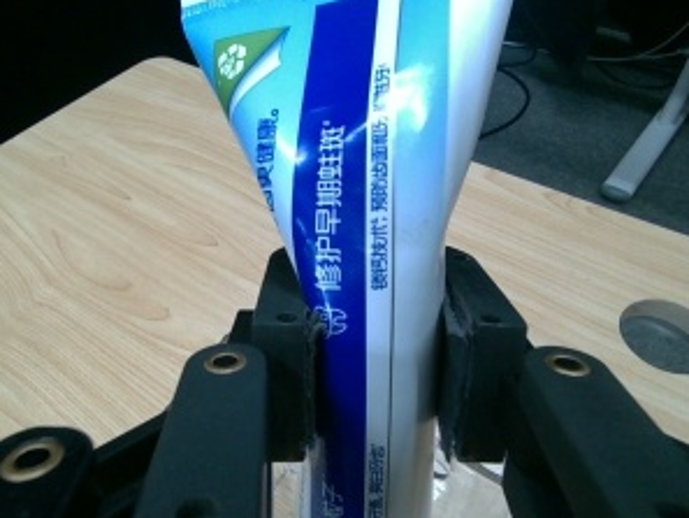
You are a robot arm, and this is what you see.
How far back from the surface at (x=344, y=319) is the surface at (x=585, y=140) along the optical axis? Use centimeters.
132.3
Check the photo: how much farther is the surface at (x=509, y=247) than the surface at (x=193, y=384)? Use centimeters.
27.1
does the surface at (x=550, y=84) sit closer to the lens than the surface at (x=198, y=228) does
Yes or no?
no
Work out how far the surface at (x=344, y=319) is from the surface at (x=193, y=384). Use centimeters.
2.6
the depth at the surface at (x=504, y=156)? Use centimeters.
138.8
